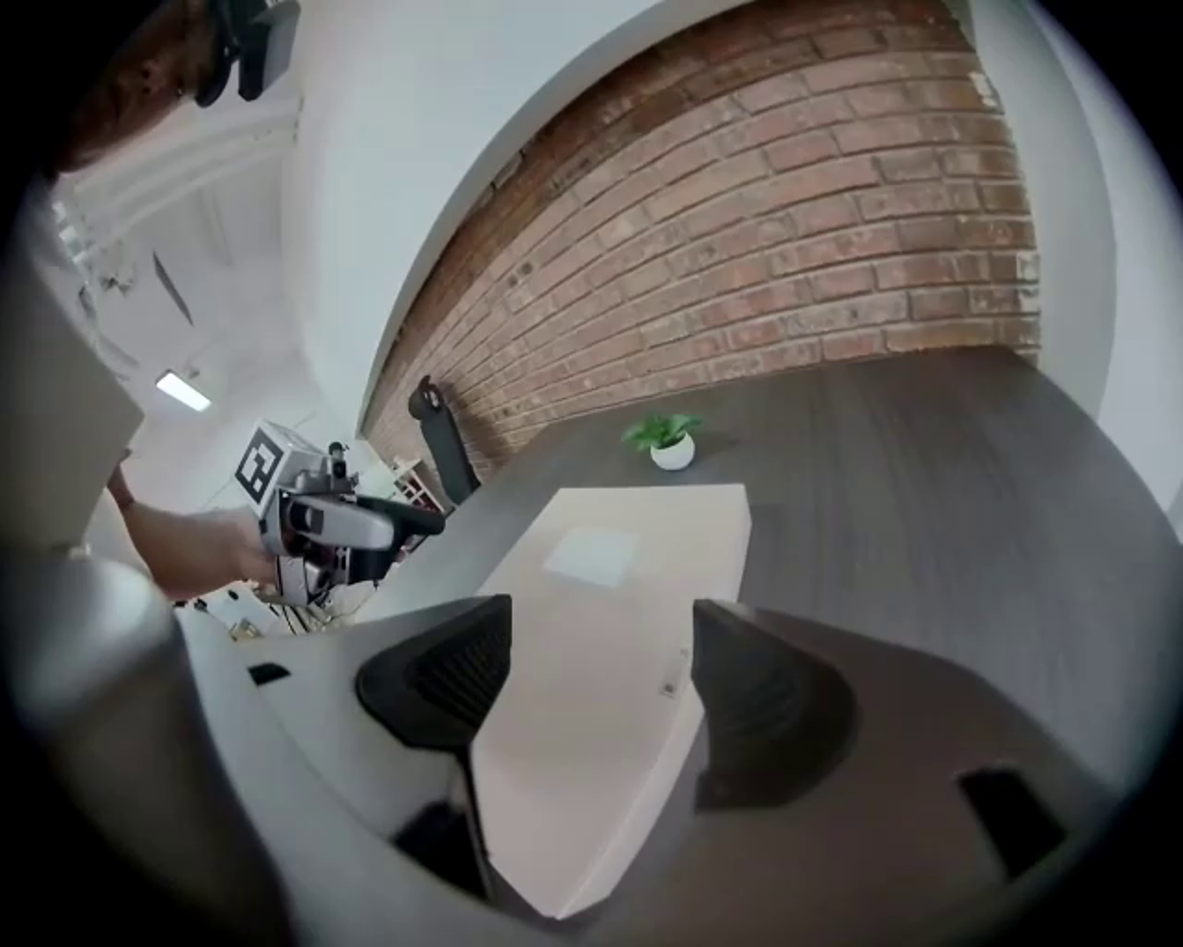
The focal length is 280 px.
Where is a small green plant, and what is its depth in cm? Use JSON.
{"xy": [658, 431], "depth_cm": 37.3}
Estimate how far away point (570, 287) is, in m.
0.617
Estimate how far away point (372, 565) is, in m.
0.235
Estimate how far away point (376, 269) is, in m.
0.712
